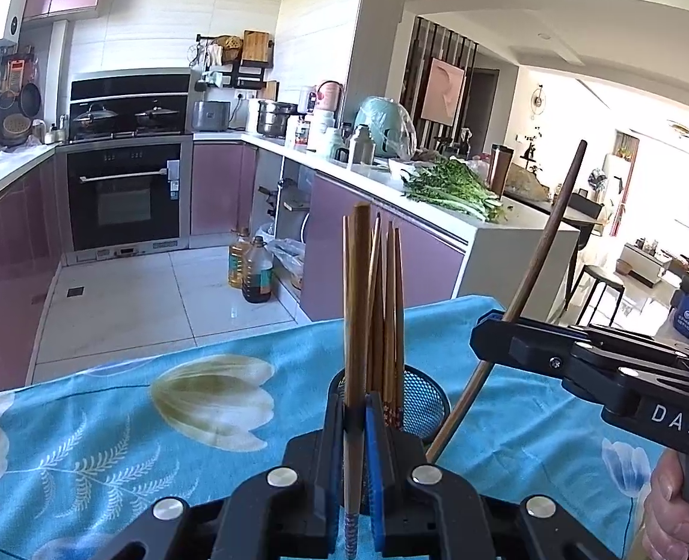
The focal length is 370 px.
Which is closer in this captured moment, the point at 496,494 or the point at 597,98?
the point at 496,494

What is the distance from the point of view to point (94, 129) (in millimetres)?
1795

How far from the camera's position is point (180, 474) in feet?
0.833

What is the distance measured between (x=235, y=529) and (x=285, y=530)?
1.1 centimetres

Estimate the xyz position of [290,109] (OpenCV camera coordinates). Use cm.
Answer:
(-31.7, -100.1, 199.0)

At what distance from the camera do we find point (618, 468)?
0.298 meters

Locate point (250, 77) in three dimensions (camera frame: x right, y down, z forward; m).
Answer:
(-0.724, -1.570, 2.497)

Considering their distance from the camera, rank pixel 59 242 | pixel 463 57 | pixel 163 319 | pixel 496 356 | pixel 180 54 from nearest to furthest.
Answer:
pixel 496 356 < pixel 163 319 < pixel 59 242 < pixel 180 54 < pixel 463 57

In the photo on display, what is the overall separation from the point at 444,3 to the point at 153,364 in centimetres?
356.6

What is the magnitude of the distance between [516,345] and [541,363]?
14mm

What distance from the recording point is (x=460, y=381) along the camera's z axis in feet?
1.388

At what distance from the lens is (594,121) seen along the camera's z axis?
448.2 centimetres

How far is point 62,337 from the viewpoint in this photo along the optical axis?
1.357 metres

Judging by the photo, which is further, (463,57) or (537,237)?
(463,57)

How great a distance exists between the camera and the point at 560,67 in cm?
341.5

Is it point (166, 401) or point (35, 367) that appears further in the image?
point (35, 367)

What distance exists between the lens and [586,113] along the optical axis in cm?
442.1

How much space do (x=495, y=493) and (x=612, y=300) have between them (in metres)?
3.575

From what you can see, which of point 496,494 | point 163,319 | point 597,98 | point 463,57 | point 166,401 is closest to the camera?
point 496,494

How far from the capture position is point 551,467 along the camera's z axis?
304 millimetres

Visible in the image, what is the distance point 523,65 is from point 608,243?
2711mm

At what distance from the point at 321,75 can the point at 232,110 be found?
91.2cm

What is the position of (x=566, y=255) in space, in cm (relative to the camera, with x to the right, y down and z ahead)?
(75.1, -9.7, 109.6)
